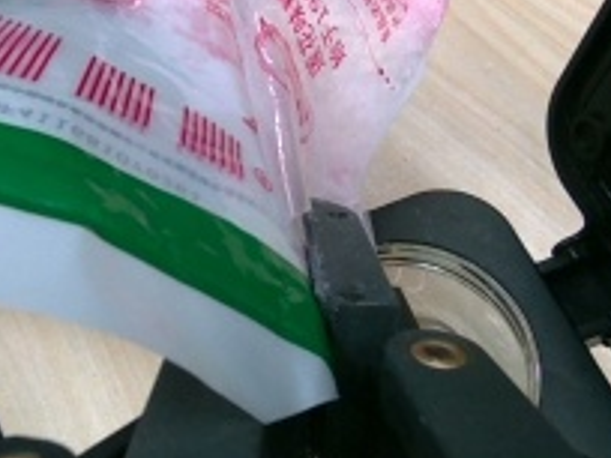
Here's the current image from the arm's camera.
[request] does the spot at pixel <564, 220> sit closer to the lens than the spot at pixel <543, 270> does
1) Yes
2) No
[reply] 2
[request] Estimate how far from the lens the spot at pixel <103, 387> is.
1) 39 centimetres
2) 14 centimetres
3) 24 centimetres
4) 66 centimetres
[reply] 3
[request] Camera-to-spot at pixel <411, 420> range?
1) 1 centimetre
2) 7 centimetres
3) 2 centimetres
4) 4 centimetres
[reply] 2
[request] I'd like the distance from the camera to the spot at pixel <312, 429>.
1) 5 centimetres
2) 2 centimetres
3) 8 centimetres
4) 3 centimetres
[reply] 3
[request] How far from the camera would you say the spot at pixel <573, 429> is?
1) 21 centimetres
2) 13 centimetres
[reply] 2
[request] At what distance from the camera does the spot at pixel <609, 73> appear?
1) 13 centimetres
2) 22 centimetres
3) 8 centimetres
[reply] 1
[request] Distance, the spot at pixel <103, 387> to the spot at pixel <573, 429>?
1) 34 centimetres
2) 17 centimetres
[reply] 2
